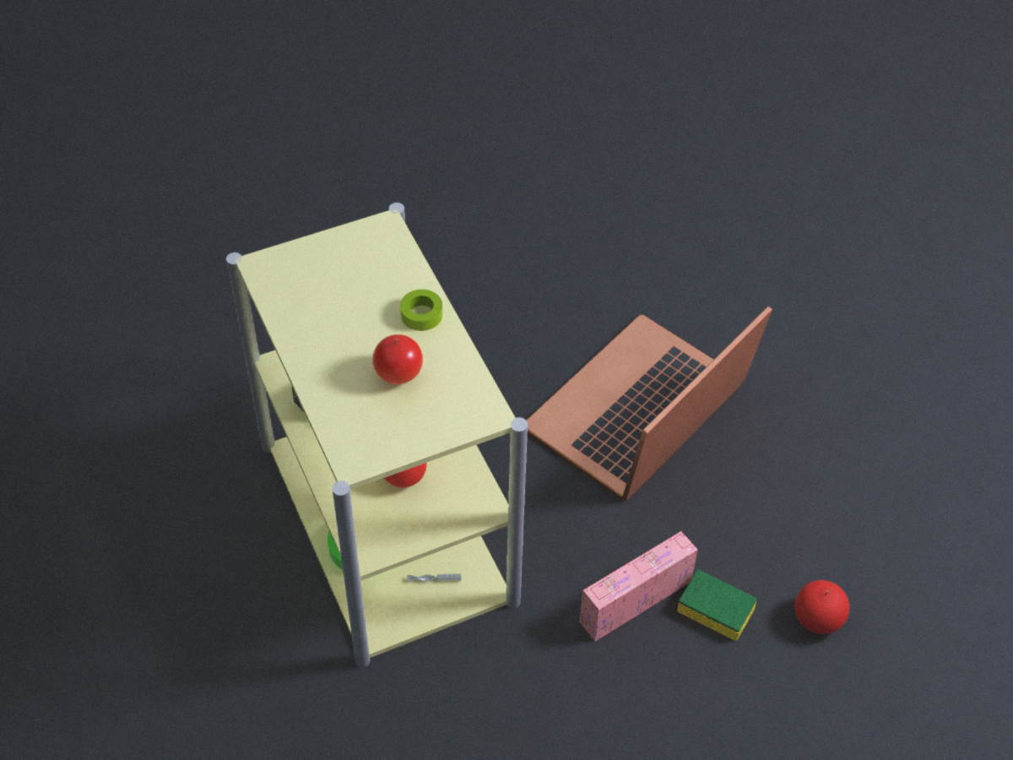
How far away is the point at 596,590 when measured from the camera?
7.032 ft

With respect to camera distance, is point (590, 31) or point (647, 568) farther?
point (590, 31)

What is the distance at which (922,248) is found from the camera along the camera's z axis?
267.5 centimetres

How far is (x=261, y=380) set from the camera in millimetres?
2255

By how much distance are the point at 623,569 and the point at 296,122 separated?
1.146 metres

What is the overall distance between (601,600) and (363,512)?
0.353m

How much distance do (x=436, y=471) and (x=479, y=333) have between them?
484 millimetres

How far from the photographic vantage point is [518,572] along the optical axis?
2152 millimetres

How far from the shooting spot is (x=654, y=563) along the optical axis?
2172mm

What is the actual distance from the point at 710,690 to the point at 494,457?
49.5 centimetres

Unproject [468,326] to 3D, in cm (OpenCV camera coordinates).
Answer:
(-6.3, -8.8, 255.3)

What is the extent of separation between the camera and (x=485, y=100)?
9.493ft

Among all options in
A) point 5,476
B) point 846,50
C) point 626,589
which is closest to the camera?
point 626,589

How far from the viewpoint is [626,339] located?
2.524 meters

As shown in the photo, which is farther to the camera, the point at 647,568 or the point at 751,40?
the point at 751,40

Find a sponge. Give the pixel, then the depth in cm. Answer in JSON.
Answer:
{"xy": [717, 605], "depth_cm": 219.9}

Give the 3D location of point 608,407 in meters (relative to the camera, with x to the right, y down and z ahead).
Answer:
(0.160, 0.043, 2.438)

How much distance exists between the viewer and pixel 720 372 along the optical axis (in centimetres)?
231.1

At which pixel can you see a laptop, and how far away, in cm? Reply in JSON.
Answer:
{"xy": [634, 396], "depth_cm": 245.1}
